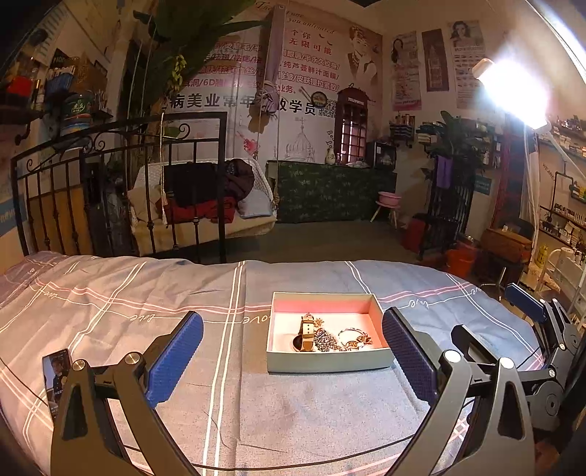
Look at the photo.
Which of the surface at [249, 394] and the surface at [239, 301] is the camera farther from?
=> surface at [239, 301]
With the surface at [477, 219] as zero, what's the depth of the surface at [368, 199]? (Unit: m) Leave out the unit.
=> 0.99
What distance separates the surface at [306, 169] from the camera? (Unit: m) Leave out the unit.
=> 2.56
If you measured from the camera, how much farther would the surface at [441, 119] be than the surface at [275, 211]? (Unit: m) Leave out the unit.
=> 0.45
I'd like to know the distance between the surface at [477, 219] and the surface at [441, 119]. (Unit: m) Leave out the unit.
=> 1.41
